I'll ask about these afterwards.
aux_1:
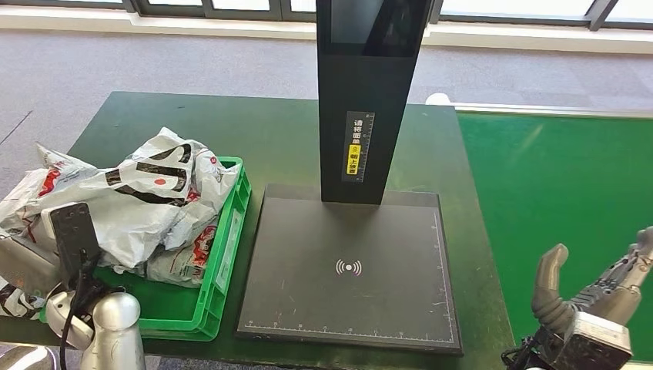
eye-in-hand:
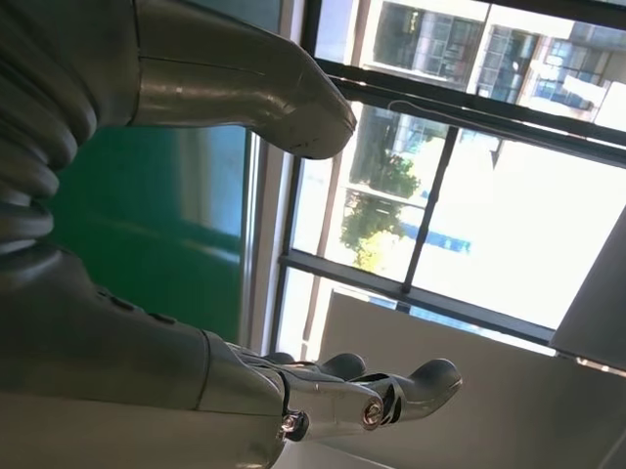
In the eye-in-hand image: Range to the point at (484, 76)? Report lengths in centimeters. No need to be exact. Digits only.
209
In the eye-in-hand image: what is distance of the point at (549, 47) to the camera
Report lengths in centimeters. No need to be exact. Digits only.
197
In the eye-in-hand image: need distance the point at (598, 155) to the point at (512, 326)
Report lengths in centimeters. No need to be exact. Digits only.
103
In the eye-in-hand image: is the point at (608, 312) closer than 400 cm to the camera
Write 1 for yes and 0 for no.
1
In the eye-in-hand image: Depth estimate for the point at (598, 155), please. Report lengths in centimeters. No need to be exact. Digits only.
197
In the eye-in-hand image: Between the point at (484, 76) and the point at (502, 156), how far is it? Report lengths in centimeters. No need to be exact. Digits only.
42
